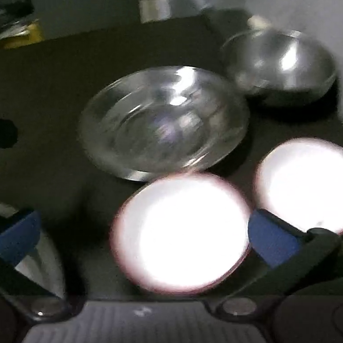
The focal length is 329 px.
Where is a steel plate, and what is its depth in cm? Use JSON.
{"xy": [161, 121], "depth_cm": 32.9}
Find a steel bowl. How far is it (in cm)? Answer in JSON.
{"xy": [281, 65], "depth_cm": 33.8}
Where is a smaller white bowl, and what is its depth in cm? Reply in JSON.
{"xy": [312, 183], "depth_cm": 21.7}
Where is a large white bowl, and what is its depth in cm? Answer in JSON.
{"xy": [181, 234], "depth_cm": 20.1}
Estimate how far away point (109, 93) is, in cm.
34.0
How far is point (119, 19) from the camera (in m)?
1.129
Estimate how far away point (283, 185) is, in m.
0.217
